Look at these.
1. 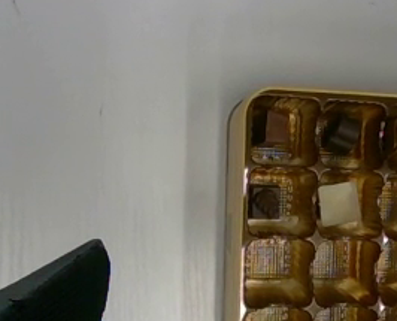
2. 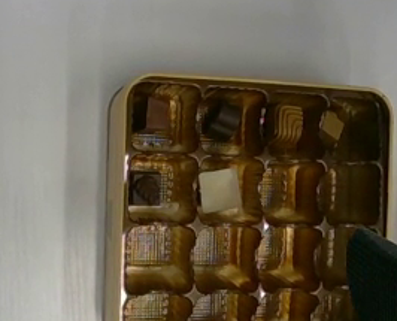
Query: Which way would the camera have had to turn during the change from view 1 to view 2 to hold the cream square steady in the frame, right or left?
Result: left
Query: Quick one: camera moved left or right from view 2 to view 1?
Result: left
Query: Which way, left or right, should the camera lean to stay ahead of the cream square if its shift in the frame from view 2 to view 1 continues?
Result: right
